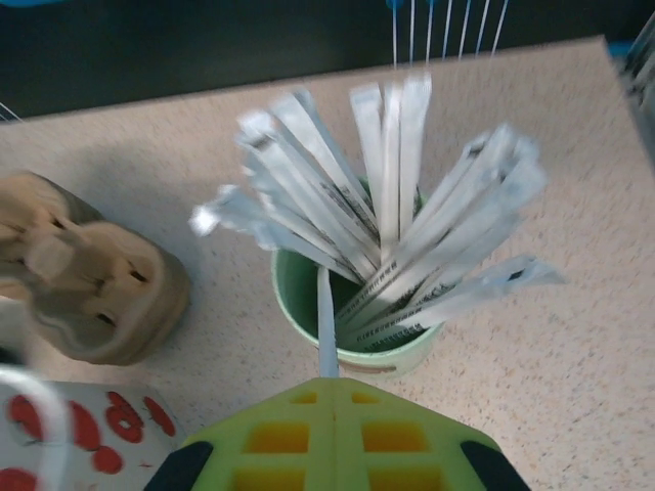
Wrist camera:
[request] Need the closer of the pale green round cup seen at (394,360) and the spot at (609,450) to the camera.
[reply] the pale green round cup seen at (394,360)
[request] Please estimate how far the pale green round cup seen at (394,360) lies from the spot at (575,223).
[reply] about 255 mm
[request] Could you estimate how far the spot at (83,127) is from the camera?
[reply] about 512 mm
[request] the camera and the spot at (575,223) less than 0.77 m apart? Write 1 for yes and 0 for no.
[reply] 1
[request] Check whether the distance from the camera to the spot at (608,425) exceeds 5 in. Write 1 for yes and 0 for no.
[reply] 1
